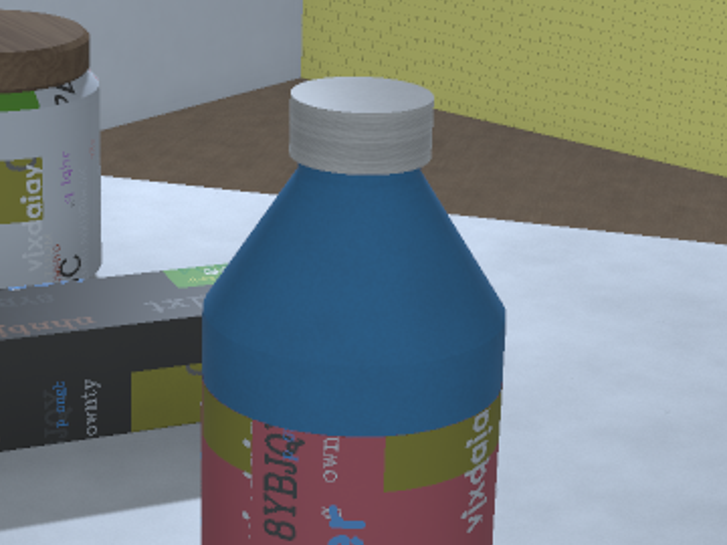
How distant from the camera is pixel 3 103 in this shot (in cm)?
66.2

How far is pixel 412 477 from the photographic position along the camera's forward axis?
1.265 feet

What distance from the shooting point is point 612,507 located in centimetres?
55.8

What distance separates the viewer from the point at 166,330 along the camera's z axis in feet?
1.929

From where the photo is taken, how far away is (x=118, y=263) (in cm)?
74.3

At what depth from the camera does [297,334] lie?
1.239 ft

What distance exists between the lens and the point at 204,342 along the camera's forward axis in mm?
399

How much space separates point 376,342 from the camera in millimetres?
376

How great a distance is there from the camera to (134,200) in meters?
0.819
